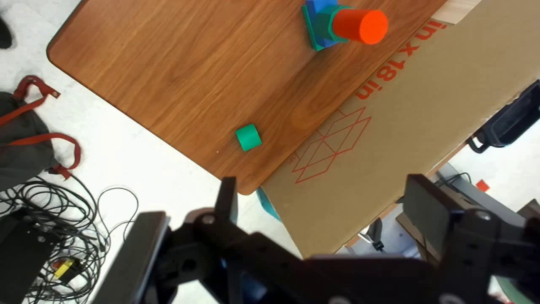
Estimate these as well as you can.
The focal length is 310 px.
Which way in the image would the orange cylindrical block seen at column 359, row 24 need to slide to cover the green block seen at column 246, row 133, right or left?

left

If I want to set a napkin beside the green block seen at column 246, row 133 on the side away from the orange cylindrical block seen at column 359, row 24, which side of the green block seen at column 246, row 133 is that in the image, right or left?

left

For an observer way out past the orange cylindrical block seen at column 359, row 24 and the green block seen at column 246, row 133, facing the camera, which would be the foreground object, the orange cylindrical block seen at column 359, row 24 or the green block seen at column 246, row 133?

the green block

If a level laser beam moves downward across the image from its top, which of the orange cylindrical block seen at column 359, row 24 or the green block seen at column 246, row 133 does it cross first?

the orange cylindrical block

